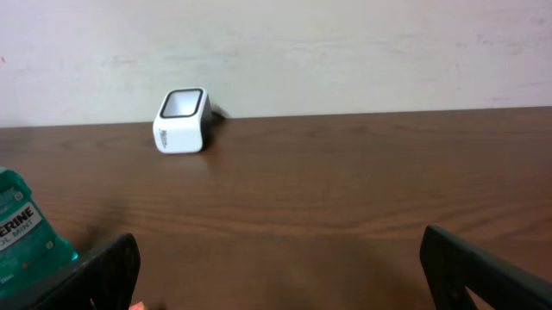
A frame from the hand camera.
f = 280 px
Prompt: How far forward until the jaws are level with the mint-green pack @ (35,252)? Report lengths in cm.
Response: 12.6 cm.

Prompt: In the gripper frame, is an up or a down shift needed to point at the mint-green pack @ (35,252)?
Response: Down.

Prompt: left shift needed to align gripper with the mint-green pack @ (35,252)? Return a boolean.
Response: True

